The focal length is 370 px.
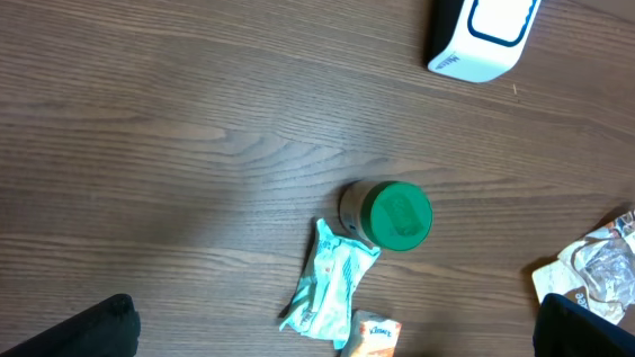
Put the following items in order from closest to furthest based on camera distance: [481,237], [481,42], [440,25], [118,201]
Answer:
[118,201]
[481,42]
[440,25]
[481,237]

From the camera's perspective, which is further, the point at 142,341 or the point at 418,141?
the point at 418,141

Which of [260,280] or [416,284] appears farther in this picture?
[416,284]

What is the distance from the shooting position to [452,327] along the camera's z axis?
456 millimetres

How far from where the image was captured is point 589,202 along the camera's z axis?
517 millimetres

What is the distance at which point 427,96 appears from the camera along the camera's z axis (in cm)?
44.2

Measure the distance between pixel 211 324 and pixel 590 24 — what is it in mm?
631

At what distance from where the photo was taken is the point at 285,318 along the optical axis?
395mm

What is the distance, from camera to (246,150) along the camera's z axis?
383 mm

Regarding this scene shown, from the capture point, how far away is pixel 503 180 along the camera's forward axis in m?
0.475

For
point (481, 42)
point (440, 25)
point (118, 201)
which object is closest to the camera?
point (118, 201)

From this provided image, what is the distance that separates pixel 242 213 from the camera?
382mm

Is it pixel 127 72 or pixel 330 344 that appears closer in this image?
pixel 127 72

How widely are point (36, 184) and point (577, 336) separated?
40.3cm

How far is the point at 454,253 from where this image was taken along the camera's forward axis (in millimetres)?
455

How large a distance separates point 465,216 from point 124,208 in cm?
38.9

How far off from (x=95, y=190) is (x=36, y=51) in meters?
0.135

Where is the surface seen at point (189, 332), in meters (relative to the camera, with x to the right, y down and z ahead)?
(-0.131, 0.158, 0.368)

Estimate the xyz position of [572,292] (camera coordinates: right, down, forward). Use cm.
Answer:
(33.7, 15.0, 47.6)

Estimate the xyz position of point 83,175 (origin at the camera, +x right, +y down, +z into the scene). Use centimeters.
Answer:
(-22.0, -0.3, 34.1)

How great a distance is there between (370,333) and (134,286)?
0.247 meters

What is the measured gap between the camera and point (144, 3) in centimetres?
35.5

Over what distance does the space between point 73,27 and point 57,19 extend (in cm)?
1.4
